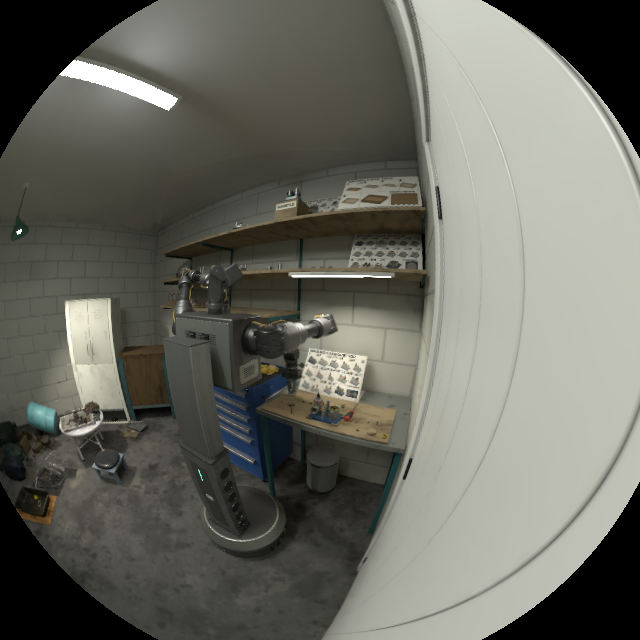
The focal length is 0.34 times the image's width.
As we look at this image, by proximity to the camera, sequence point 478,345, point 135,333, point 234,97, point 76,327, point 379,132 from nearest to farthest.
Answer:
1. point 478,345
2. point 234,97
3. point 379,132
4. point 76,327
5. point 135,333

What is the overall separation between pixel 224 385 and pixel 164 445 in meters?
1.875

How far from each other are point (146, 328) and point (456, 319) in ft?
12.344

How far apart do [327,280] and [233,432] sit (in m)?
1.294

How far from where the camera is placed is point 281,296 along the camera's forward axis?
1650mm

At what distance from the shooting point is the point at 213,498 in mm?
683

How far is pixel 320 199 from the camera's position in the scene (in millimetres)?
1380

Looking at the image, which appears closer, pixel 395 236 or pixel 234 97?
pixel 234 97

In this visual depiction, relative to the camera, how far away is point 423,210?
82.0cm

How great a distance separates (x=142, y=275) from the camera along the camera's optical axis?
2.481 meters

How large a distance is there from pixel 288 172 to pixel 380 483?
2701 millimetres

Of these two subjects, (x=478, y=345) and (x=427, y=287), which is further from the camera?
(x=427, y=287)

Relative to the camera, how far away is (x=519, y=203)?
0.078 m

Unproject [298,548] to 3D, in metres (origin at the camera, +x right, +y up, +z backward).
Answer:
(-0.137, -1.454, -0.813)

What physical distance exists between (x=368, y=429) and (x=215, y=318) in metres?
0.830

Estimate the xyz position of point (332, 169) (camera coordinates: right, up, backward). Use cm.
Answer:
(9.6, 115.3, -137.5)

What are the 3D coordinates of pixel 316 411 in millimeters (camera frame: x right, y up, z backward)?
(-18, -469, -1041)

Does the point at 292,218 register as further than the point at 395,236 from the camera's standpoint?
No

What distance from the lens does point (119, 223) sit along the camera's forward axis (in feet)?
6.055

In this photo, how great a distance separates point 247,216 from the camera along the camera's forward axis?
1.744 metres

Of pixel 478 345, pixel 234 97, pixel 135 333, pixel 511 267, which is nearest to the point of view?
pixel 511 267

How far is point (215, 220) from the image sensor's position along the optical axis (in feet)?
6.362

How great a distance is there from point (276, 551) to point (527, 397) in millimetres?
1622
